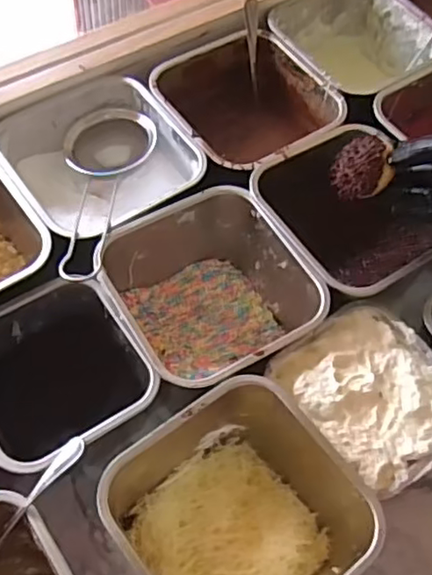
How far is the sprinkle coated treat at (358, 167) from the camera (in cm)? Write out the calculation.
Endpoints: (362, 134), (362, 199)
Real span: about 4.8 cm
Apparent span = 199 - 134 = 65 px
Focal length: about 620 px
Depth = focal length * real span / apparent span = 620 * 4.8 / 65 = 45.8 cm
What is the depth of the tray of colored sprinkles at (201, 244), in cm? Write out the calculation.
Endpoints: (130, 328), (287, 237)
Real span: about 14.2 cm
Apparent span = sqrt((287 - 130)^2 + (328 - 237)^2) = 181 px
Depth = focal length * real span / apparent span = 620 * 14.2 / 181 = 48.6 cm
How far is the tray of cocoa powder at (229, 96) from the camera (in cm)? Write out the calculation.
Endpoints: (148, 78), (347, 110)
Real span: about 18.2 cm
Apparent span = sqrt((347 - 148)^2 + (110 - 78)^2) = 202 px
Depth = focal length * real span / apparent span = 620 * 18.2 / 202 = 55.9 cm
